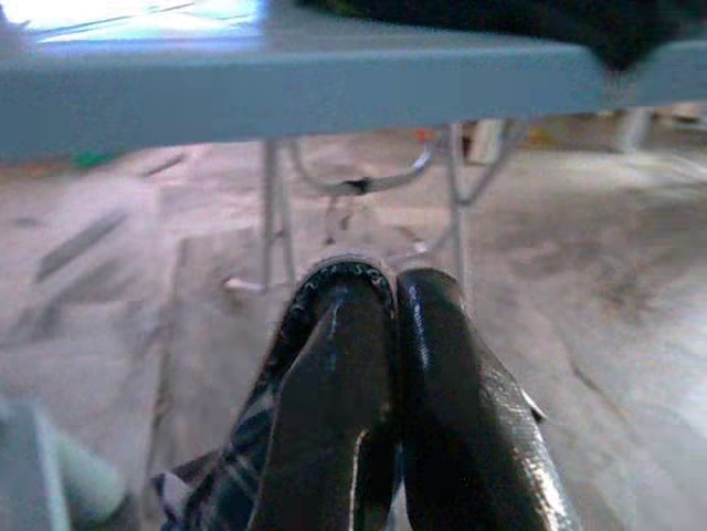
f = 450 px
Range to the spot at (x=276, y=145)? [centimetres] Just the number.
67.9
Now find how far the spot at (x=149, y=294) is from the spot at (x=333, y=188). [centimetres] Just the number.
59.0
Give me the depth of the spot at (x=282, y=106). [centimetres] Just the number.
22.8
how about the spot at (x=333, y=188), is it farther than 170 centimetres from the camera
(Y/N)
N
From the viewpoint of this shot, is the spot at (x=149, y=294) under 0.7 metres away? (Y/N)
N
